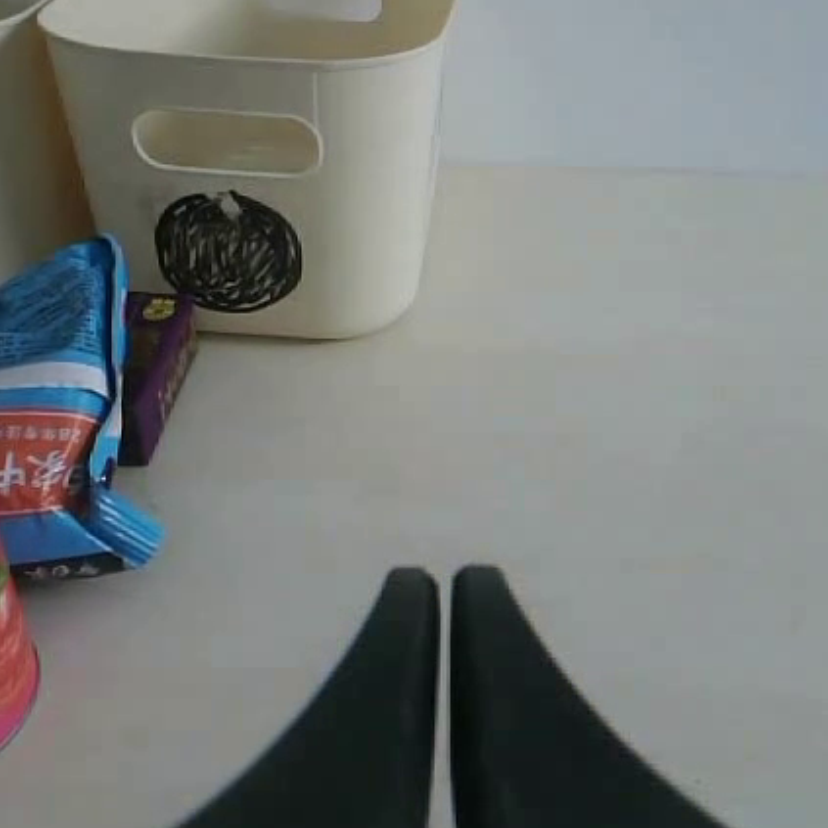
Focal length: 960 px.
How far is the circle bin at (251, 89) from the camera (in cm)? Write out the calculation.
Physical size ~ 15.6 cm
Edges: (77, 142), (435, 142)
Apparent size = 435 - 77 = 358 px
Distance = focal length * physical size / apparent size = 960 * 15.6 / 358 = 41.8 cm
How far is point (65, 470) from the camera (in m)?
0.302
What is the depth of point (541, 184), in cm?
63.3
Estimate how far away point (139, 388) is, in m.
0.393
